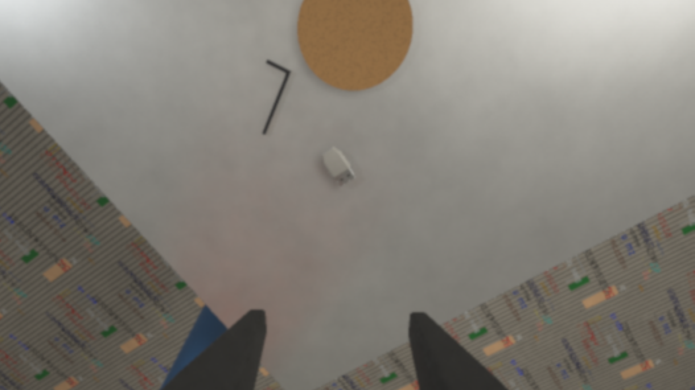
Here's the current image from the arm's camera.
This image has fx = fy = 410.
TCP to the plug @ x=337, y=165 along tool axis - 20.8 centimeters
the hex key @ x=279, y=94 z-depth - 33.0 centimeters
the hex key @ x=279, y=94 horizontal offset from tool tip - left 4.9 centimeters
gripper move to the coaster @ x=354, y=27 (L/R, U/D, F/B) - right 1.1 centimeters, up 11.0 centimeters, forward 21.4 centimeters
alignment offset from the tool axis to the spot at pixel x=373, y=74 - right 2.6 centimeters, up 7.6 centimeters
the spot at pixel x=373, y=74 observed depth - 32.1 centimeters
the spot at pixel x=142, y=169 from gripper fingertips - 27.7 centimeters
